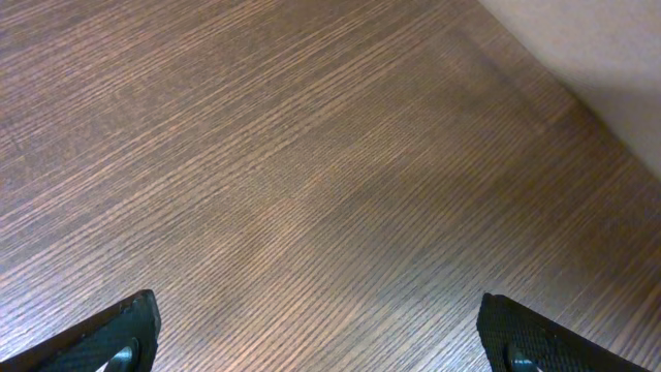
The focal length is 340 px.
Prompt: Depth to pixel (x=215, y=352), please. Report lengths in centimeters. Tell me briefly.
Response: Somewhere near 17.6 centimeters.

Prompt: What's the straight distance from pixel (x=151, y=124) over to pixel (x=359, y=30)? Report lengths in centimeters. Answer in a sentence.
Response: My estimate is 15.8 centimeters.

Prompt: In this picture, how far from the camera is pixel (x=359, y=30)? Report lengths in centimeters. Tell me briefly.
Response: Around 24.6 centimeters.

